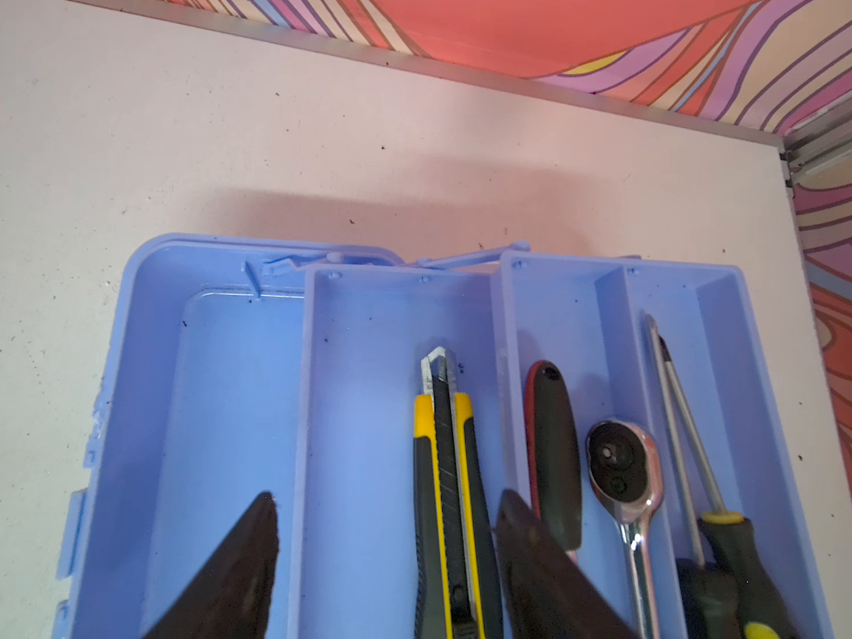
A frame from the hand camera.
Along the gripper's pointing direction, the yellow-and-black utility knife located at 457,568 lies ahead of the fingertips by 0.04 meters.
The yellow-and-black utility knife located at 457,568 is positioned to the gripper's right.
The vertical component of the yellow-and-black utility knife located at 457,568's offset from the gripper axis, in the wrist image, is 0.09 meters down.
